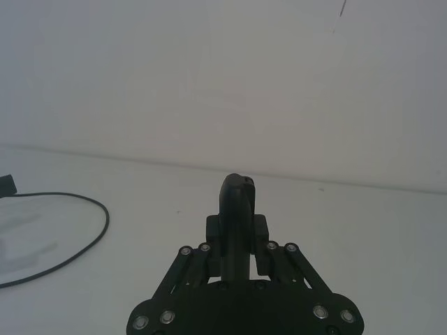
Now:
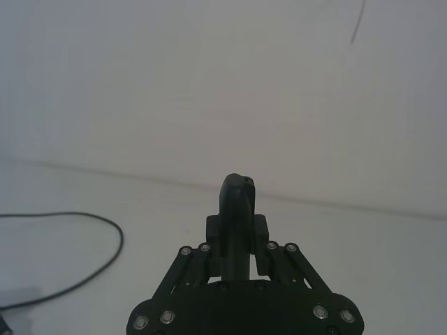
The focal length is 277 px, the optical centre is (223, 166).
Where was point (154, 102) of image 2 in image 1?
[141, 78]
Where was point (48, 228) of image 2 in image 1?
[29, 209]
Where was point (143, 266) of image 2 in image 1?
[130, 246]
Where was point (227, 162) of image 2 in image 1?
[218, 141]
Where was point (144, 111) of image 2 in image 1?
[131, 87]
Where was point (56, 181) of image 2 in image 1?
[39, 161]
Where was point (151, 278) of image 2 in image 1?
[138, 258]
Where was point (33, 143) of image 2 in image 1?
[13, 122]
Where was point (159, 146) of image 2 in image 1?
[147, 124]
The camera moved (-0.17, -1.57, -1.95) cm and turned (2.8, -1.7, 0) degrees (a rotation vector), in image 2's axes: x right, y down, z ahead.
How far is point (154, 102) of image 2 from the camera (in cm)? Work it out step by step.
In image 1: (141, 78)
Lens distortion: small
Corrected for the turn = (141, 78) rotated by (-2.8, 1.7, 0) degrees = (151, 93)
Parallax in y = 93 - 102 = -9 px, too small to triangulate
Estimated depth: about 58.6 cm
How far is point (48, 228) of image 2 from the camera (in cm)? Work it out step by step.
In image 1: (29, 209)
Lens distortion: small
Corrected for the turn = (29, 209) rotated by (-2.8, 1.7, 0) degrees = (39, 222)
Parallax in x = 39 - 48 = -9 px, too small to triangulate
Estimated depth: about 46.1 cm
